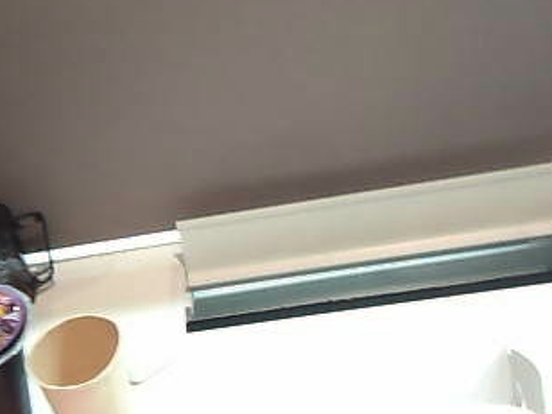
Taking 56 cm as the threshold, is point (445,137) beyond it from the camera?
yes
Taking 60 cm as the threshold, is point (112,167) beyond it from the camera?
yes
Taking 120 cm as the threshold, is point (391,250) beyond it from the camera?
no
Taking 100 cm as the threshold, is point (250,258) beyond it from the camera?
no
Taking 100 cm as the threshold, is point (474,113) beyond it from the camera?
no
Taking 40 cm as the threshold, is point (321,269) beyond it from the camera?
yes
